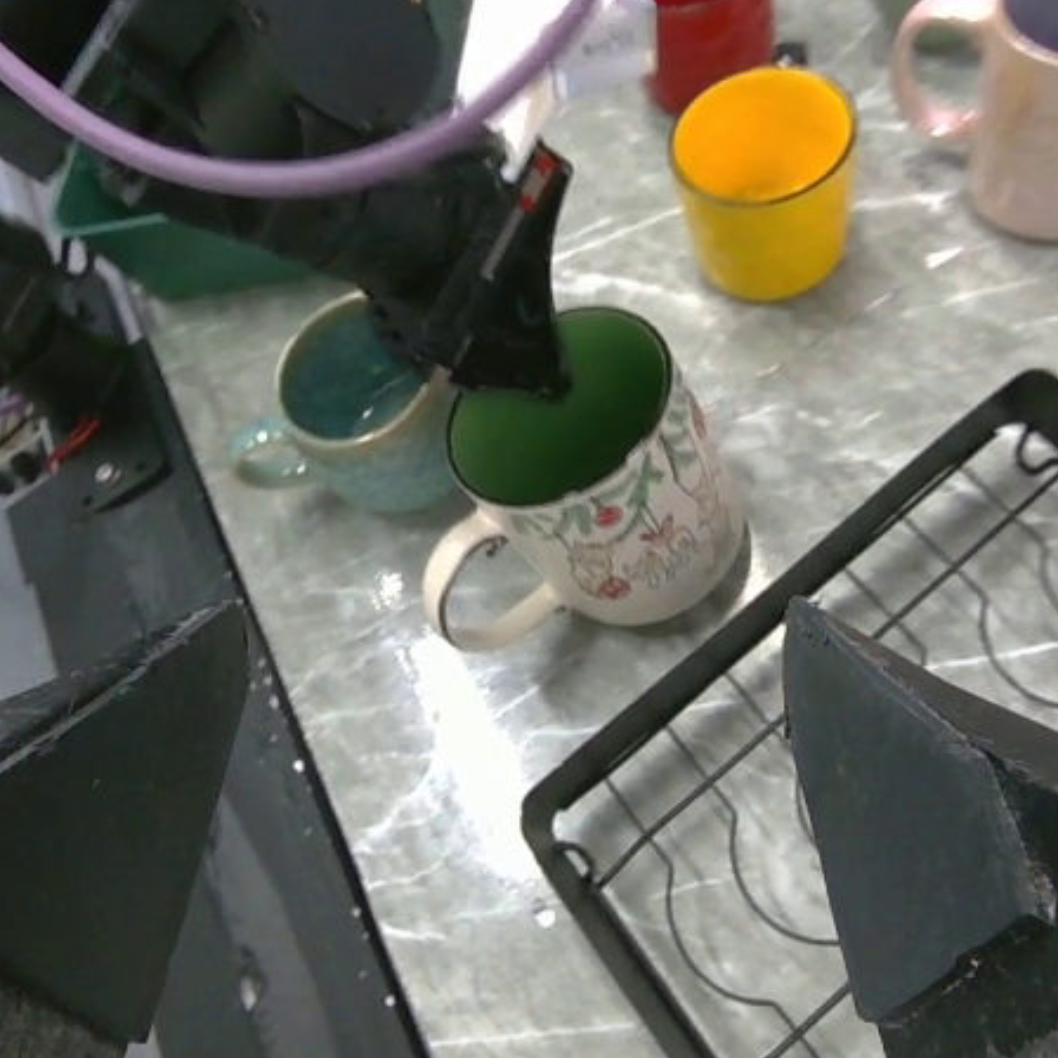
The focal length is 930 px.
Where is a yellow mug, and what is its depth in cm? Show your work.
Location: (763, 142)
Opposite edges: (763, 67), (763, 301)
Size in pixels = 301 - 67 = 234 px
Real size: about 11.5 cm
Distance from the camera = focal length * real size / size in pixels = 930 * 11.5 / 234 = 45.7 cm
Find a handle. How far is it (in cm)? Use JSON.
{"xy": [473, 532], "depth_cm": 38.7}
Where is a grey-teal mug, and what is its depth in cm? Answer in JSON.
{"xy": [390, 468], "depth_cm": 45.7}
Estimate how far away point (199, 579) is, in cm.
53.8
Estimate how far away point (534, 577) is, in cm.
48.1
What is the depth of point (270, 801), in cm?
47.1
